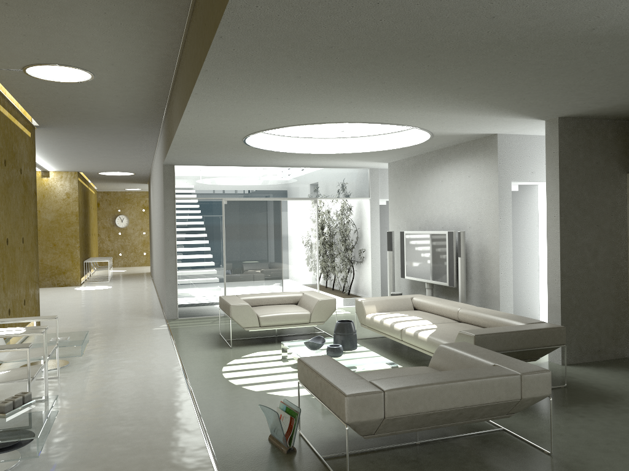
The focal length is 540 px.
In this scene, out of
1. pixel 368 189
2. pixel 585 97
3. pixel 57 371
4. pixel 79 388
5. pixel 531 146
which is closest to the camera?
pixel 585 97

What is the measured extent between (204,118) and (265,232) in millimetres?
4560

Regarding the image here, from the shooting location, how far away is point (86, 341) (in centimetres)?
663

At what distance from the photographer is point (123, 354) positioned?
6.88 meters

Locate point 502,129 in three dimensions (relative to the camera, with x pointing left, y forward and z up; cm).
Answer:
(-229, 661, 129)

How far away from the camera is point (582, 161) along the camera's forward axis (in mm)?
6001

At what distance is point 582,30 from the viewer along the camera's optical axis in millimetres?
3256

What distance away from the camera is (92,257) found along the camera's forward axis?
20098mm

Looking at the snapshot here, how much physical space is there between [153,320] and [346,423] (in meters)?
6.92

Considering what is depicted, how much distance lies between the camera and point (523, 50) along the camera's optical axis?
360 centimetres

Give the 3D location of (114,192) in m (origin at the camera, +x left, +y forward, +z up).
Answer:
(8.59, 23.39, 1.83)

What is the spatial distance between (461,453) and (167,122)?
236 inches

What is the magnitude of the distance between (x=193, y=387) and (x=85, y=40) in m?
3.42

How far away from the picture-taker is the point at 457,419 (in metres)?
3.55

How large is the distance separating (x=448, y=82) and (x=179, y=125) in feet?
9.83

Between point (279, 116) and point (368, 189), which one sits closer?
point (279, 116)

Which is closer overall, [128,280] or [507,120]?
[507,120]

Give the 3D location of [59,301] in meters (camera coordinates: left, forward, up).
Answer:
(5.74, 12.28, -1.49)

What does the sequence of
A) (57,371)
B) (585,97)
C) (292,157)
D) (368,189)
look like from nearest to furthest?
(585,97) → (57,371) → (292,157) → (368,189)

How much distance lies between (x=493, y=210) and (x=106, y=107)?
545cm

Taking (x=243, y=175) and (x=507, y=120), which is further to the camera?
(x=243, y=175)

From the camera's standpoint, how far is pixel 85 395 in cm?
518

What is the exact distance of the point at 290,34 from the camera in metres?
3.21
